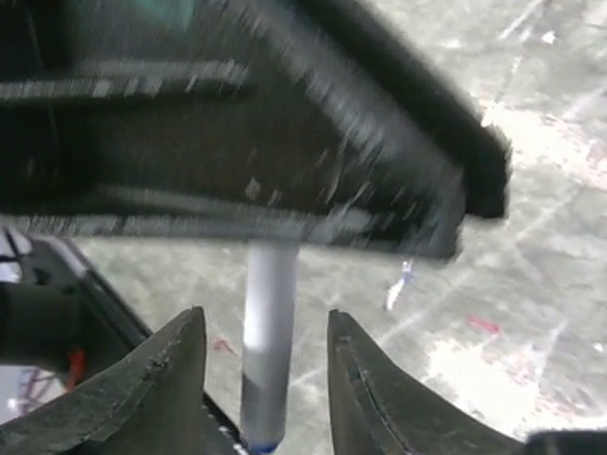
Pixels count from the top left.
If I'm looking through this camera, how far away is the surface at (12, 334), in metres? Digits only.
0.43
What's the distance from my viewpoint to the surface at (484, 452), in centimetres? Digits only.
7
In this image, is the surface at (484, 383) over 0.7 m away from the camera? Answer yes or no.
No
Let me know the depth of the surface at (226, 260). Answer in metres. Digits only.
0.40
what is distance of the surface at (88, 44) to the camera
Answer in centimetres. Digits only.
10
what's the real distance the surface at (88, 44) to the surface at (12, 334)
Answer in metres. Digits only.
0.39
